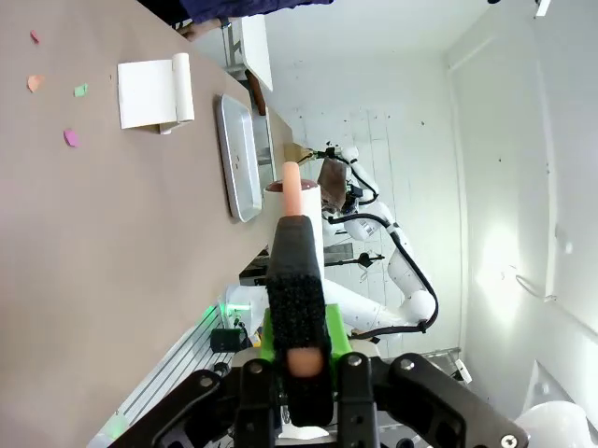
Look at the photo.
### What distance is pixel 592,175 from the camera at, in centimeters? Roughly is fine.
145 cm

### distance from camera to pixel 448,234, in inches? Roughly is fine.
153 in

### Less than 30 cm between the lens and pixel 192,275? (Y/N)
N

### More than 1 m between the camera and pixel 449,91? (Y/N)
Y

